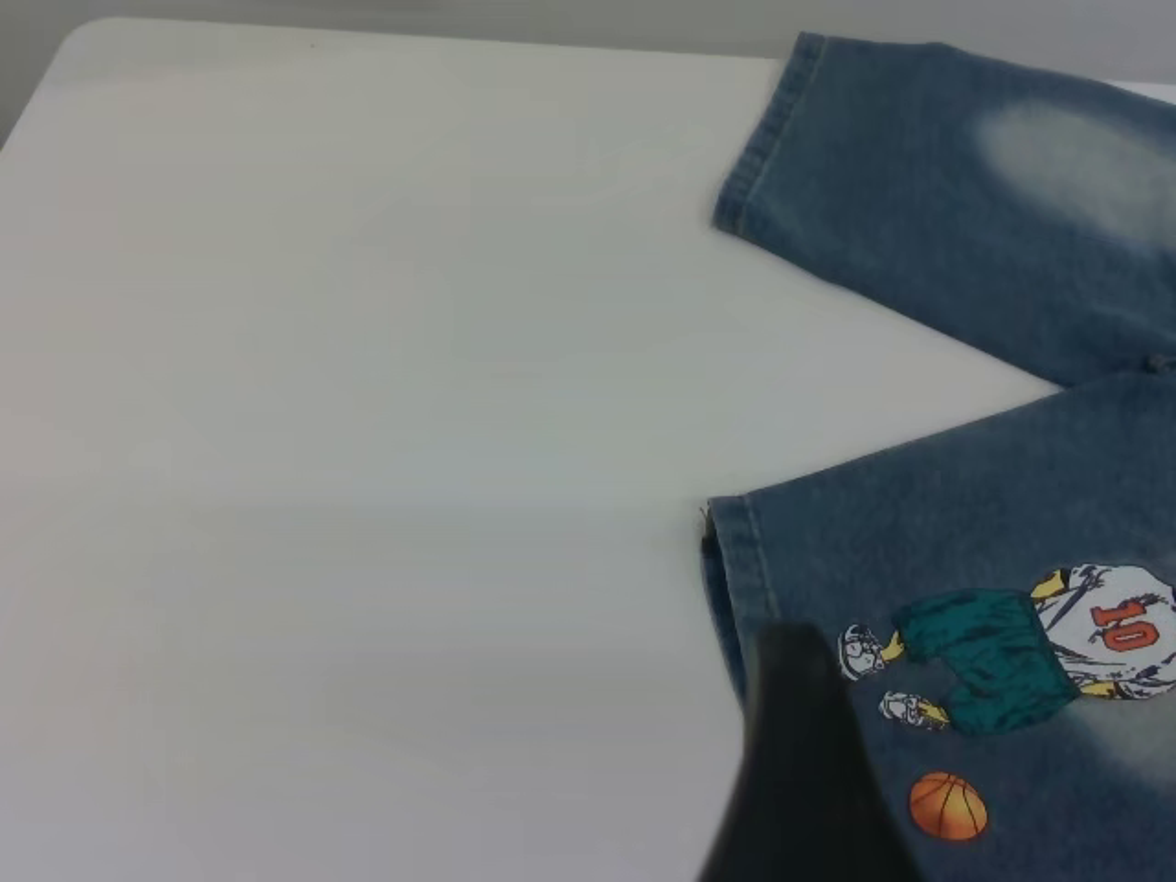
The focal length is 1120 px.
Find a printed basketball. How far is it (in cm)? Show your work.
Pixel: (949, 809)
Opposite edges: (910, 806), (983, 806)
Size in pixels = 983 − 910 = 73 px
Physical size ≈ 2.8 cm
Depth = focal length × physical size ÷ size in pixels = 1120 × 2.8 ÷ 73 = 43.0 cm
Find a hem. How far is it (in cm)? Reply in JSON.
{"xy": [737, 193], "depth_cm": 63.1}
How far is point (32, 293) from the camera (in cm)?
57.0
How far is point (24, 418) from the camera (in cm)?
52.6
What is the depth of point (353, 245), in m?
0.60
